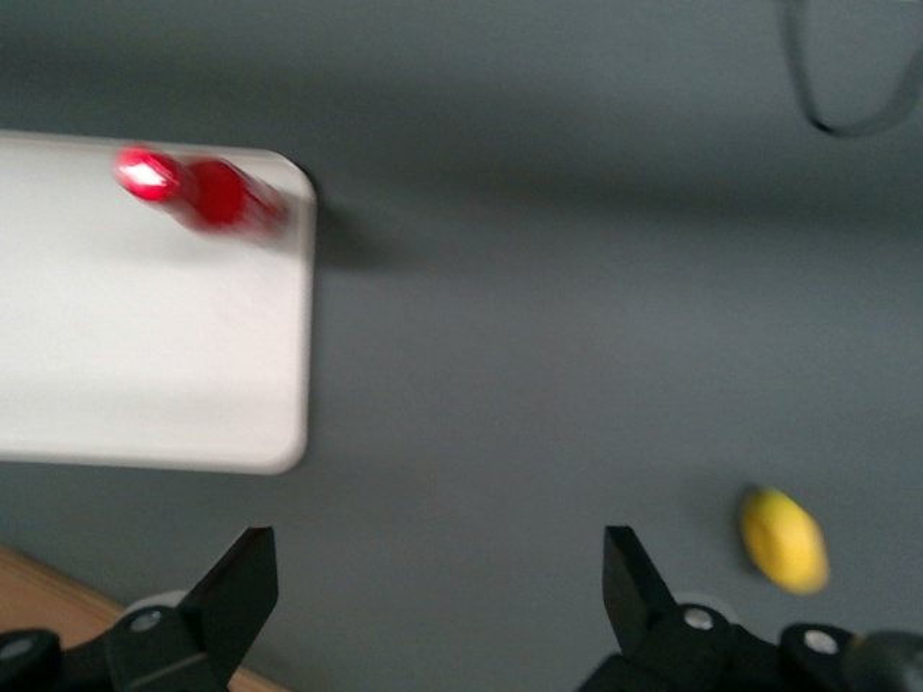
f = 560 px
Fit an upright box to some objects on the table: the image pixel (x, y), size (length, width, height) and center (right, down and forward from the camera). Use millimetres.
1. yellow lemon: [779, 537]; [87, 50, 65]; [280, 171, 489] mm

